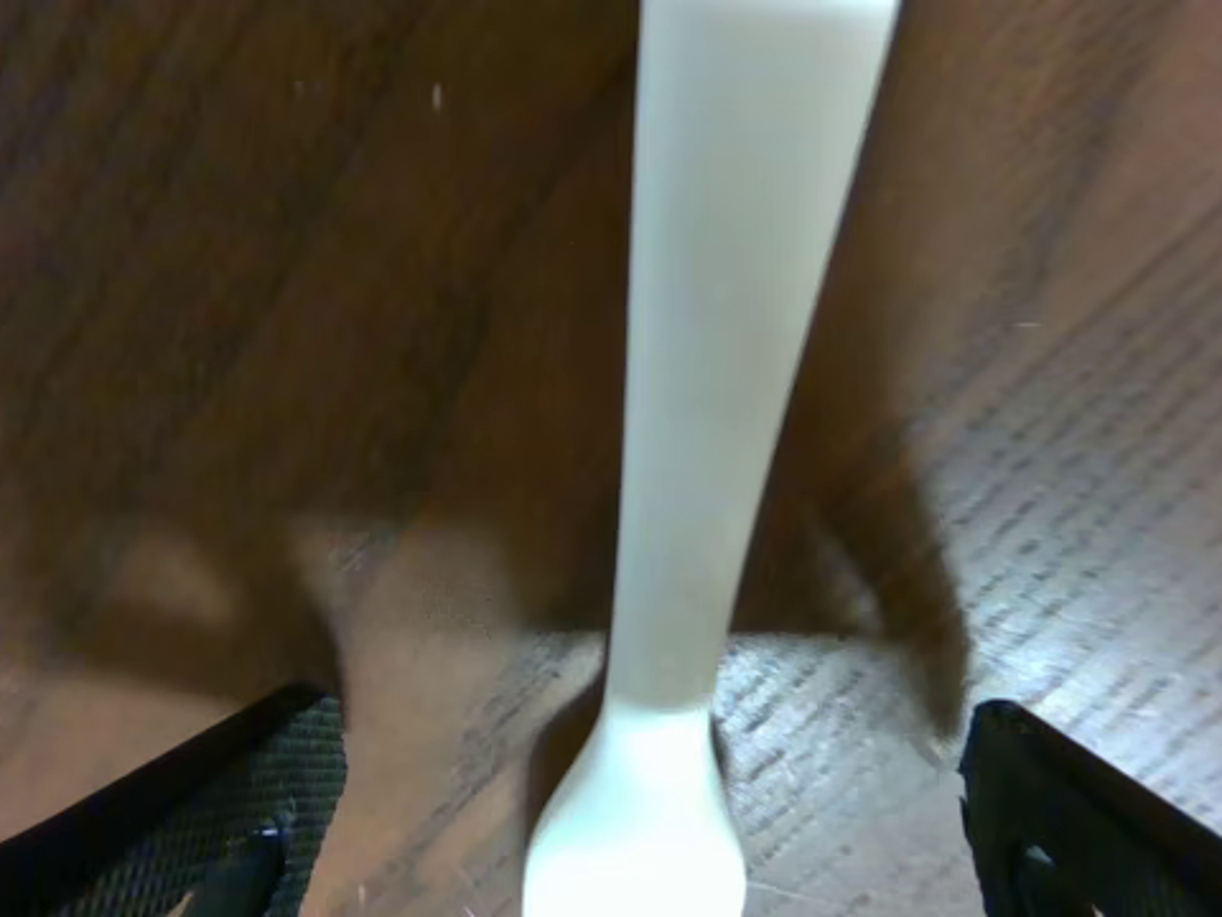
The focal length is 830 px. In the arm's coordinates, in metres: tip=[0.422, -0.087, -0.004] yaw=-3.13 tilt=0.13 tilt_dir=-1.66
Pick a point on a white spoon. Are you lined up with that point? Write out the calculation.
White spoon: at (759, 67)
Spot straight below the gripper: (645, 745)
Gap right in the image ≈ 0.010 m
Gap up in the image ≈ 0.073 m
Image right, in the arm's axes = (cos(yaw), sin(yaw)) = (cos(-3.13), sin(-3.13)) = (-1.000, -0.012)
Image up, in the arm's axes = (-sin(yaw), cos(yaw)) = (0.012, -1.000)
Move = gap right × image right + gap up × image up = 0.010 × (-1.000, -0.012) + 0.073 × (0.012, -1.000) = (-0.009, -0.073) m
Target = tip + move = (0.422, -0.087) + (-0.009, -0.073) = (0.413, -0.160) m
Distance to move = √((-0.009)² + (-0.073)²) = 0.074 m
Lined up (within 0.02 m)? 0.074 ≥ 0.02, so no
